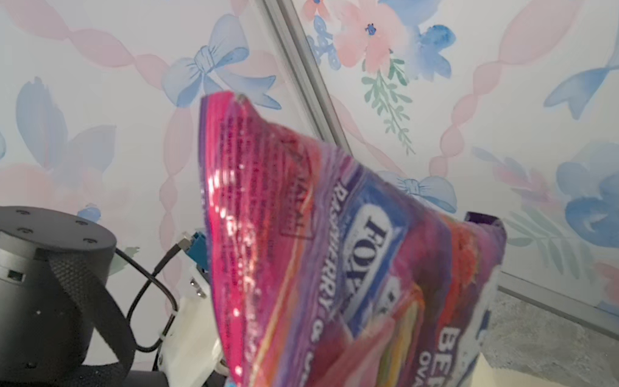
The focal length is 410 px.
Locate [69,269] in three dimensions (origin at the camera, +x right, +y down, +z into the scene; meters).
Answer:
(-0.098, 0.029, 0.158)

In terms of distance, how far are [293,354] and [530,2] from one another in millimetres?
399

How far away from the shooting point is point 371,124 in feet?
2.049

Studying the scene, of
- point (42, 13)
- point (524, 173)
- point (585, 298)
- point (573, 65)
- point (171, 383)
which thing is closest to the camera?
point (171, 383)

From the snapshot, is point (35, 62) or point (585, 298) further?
point (585, 298)

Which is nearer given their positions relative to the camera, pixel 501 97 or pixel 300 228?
pixel 300 228

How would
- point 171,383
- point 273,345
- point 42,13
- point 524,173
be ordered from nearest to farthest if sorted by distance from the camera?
point 273,345 → point 171,383 → point 42,13 → point 524,173

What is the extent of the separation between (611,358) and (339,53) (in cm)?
46.1

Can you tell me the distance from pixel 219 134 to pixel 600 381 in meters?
0.529

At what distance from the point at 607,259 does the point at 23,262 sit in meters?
0.547

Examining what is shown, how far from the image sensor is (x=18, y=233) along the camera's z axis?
0.157 m

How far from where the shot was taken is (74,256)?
160 millimetres

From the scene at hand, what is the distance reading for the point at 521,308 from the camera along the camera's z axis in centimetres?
54.7

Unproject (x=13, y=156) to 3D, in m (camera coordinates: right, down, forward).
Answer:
(-0.326, -0.037, 0.420)

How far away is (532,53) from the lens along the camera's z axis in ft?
1.315

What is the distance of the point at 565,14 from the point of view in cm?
36.2

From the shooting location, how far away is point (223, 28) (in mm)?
552

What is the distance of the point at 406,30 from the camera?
1.569 feet

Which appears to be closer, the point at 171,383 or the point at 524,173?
the point at 171,383

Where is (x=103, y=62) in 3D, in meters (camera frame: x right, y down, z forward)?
(-0.245, -0.144, 0.463)

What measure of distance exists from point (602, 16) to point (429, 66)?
169 mm

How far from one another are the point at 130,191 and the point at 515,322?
511 mm

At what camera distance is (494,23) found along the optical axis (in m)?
0.406
